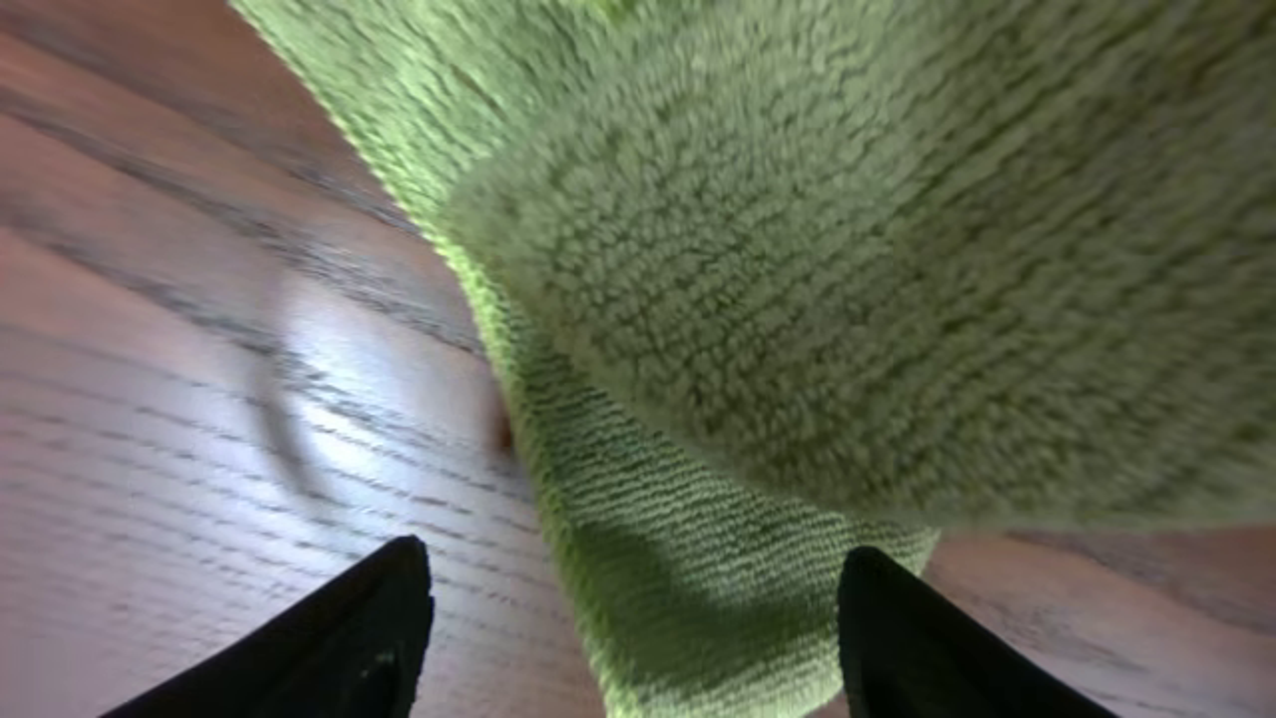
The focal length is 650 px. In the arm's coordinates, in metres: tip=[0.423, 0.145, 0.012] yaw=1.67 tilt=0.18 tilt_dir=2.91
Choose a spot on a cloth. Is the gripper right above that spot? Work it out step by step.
Cloth: at (852, 236)
Where the gripper would land: (630, 593)
Offset right in the image ~ 0.025 m
Offset up in the image ~ 0.052 m
Image right, in the arm's axes = (cos(yaw), sin(yaw)) = (cos(1.67), sin(1.67)) = (-0.099, 0.995)
Image up, in the arm's axes = (-sin(yaw), cos(yaw)) = (-0.995, -0.099)
Move = offset right * image right + offset up * image up = 0.025 * (-0.099, 0.995) + 0.052 * (-0.995, -0.099) = (-0.054, 0.020) m
Goal = tip + move = (0.423, 0.145) + (-0.054, 0.020) = (0.369, 0.165) m
Distance to move = sqrt((-0.054)**2 + 0.020**2) = 0.058 m
Lined up (within 0.02 m)? 0.058 >= 0.02, so no
